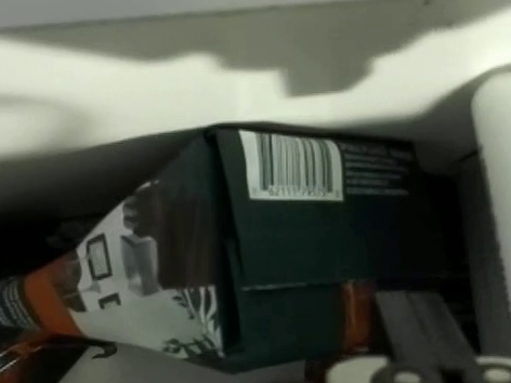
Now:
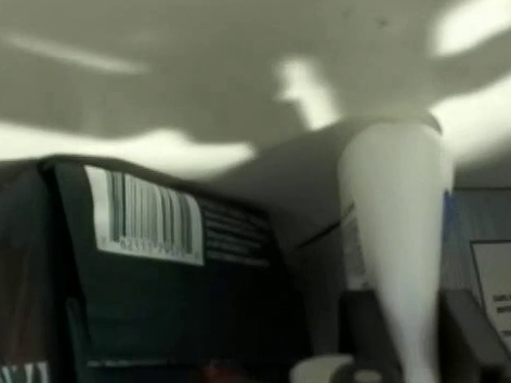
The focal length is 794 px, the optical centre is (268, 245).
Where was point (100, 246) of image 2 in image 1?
[251, 195]
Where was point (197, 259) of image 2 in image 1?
[337, 196]
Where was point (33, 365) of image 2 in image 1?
[204, 288]
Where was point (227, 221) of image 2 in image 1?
[368, 159]
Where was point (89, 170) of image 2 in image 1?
[242, 134]
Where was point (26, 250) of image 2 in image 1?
[198, 198]
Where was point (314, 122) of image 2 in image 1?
[421, 87]
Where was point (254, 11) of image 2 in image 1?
[335, 34]
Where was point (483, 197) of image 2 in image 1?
out of view
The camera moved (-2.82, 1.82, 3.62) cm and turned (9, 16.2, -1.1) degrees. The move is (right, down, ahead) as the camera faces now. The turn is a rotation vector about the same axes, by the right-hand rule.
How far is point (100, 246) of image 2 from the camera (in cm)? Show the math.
Match in image 1: (251, 195)
Lens distortion: small
Without the rotation = (251, 195) rotated by (-9, -16.2, 1.1) degrees = (18, 319)
Parallax in x = 18 − 100 = -82 px
Pixels from centre = 18 − 268 = -250 px
Depth = (focal length × move right − pixels from centre × move ahead) / parallax = (794 × (-2.82) − (-250) × 3.62) / (-82) = (-2239.08 − (-905)) / (-82) = -1334.08 / (-82) = 16.3 cm
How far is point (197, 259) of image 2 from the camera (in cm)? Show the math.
Match in image 1: (337, 196)
Lens distortion: small
Without the rotation = (337, 196) rotated by (-9, -16.2, 1.1) degrees = (109, 321)
Parallax in x = 109 − 197 = -88 px
Pixels from centre = 109 − 268 = -159 px
Depth = (focal length × move right − pixels from centre × move ahead) / parallax = (794 × (-2.82) − (-159) × 3.62) / (-88) = (-2239.08 − (-575.58)) / (-88) = -1663.5 / (-88) = 18.9 cm
